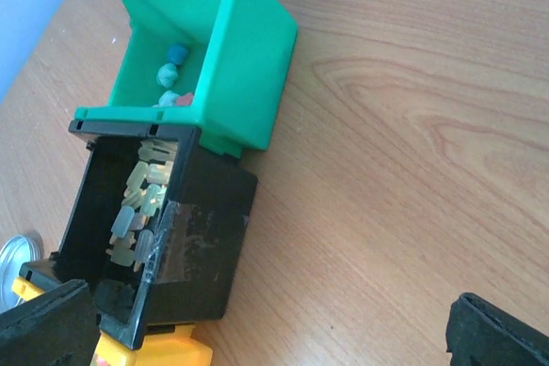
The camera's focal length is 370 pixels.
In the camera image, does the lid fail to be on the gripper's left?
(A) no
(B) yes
A
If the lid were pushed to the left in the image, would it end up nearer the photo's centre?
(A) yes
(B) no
B
